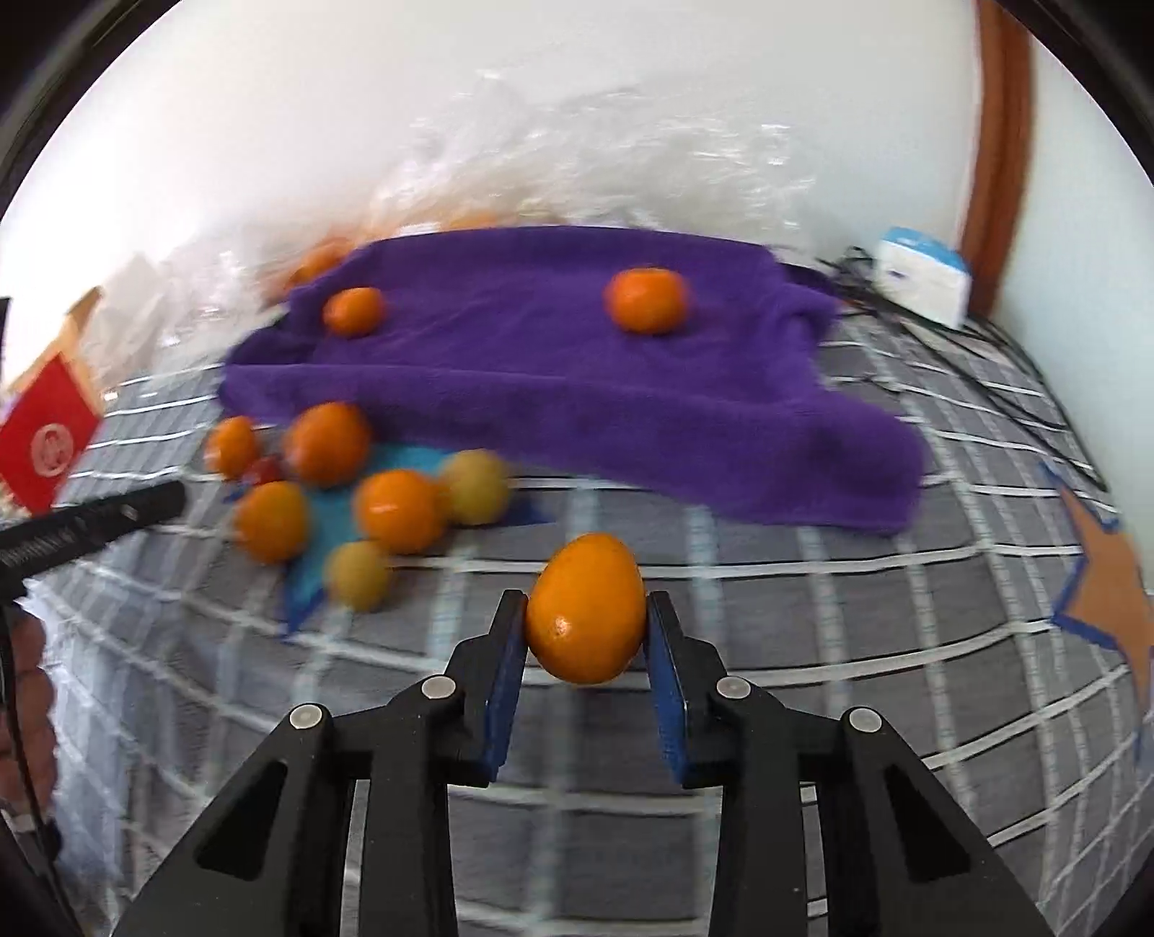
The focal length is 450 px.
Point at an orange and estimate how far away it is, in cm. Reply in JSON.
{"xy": [586, 603], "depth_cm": 10.3}
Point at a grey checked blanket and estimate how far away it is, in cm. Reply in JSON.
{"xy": [927, 625], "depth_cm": 11.9}
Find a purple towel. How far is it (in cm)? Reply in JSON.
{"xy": [498, 349], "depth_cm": 23.2}
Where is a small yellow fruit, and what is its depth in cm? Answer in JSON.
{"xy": [358, 571], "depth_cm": 13.0}
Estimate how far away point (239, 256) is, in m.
0.301
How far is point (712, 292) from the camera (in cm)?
27.0
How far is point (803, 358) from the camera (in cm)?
17.3
